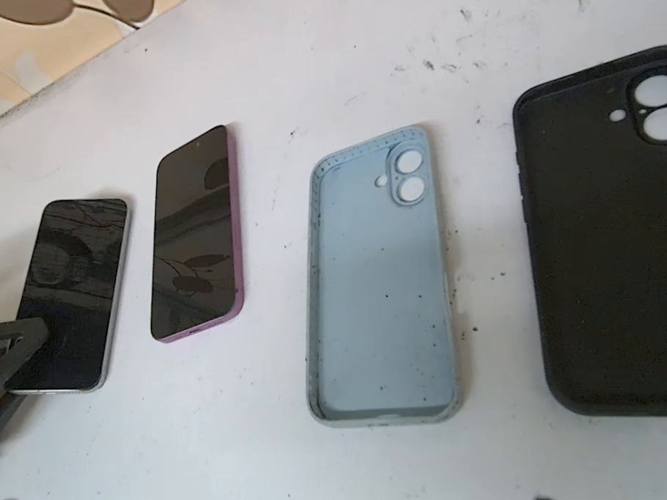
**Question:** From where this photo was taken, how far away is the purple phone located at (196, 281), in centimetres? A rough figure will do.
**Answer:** 32 cm

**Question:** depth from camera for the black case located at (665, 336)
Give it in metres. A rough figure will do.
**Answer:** 0.19 m

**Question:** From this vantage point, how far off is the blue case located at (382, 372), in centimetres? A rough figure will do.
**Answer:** 24 cm

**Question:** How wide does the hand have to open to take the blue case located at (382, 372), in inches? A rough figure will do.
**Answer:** 3 in

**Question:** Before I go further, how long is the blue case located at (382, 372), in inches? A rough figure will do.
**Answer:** 6 in

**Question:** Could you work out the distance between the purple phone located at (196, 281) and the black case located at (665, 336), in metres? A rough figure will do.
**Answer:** 0.24 m

